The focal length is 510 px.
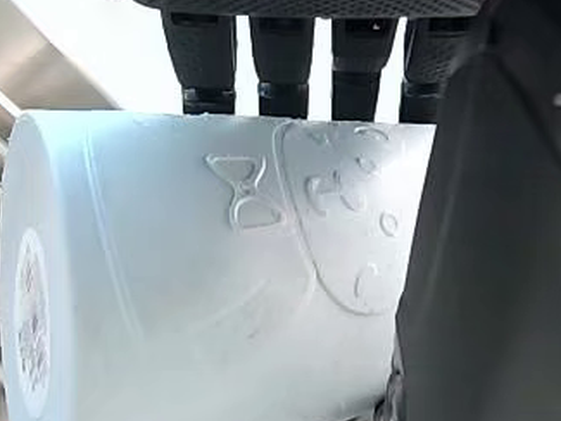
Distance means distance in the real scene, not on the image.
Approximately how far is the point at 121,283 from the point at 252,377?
2.5cm

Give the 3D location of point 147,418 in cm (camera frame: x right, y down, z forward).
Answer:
(-1.9, 2.9, 7.9)

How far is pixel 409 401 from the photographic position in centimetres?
6.9

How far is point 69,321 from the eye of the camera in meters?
0.073

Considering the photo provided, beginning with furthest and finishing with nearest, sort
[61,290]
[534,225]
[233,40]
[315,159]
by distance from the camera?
[233,40], [315,159], [61,290], [534,225]

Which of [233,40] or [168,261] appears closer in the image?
[168,261]

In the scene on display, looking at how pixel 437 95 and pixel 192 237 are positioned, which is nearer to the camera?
pixel 192 237

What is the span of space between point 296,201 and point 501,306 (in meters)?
0.044

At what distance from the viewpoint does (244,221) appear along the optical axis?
0.084 m

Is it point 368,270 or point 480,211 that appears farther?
point 368,270

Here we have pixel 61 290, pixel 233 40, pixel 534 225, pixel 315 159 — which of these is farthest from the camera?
pixel 233 40

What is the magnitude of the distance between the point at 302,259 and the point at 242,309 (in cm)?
1.3

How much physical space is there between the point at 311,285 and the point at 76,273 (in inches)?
1.39

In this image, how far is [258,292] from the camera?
3.24 inches

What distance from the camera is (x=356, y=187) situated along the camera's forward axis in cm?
9.7

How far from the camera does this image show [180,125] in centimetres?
9.0

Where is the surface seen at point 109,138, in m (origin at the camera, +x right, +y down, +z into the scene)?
(-0.027, -0.012, 0.083)

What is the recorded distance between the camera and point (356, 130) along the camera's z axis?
0.347 feet

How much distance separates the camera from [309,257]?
87mm

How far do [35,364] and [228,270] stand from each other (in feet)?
0.122

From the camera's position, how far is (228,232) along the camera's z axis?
0.082m

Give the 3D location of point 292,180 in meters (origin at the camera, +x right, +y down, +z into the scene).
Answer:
(0.002, -0.005, 0.091)

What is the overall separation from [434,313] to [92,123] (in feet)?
0.197
